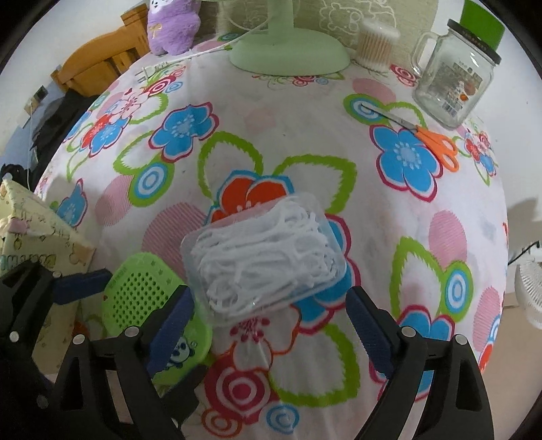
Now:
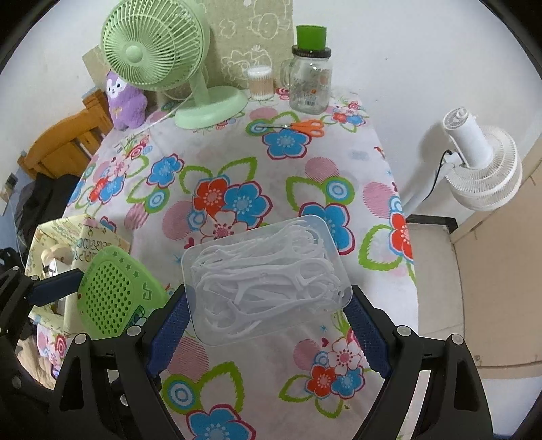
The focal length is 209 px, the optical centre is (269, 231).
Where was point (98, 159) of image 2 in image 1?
[115, 88]
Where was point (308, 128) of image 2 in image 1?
[438, 147]
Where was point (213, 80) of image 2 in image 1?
[303, 19]
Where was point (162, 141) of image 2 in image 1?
[198, 78]
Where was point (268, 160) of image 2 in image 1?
[376, 182]
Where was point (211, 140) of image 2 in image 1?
[280, 98]
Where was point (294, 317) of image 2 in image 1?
moved
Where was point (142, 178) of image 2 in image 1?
[147, 132]
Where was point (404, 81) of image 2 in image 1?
[531, 138]
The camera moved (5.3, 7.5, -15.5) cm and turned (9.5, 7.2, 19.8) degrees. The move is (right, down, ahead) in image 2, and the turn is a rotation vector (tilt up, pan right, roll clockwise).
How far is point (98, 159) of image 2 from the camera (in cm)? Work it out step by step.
Same point in image 1: (115, 88)
Lens distortion: too large to triangulate
Depth ≈ 39.1 cm
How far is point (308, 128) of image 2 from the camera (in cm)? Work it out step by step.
Same point in image 1: (438, 147)
Lens distortion: too large to triangulate
Depth ≈ 34.7 cm
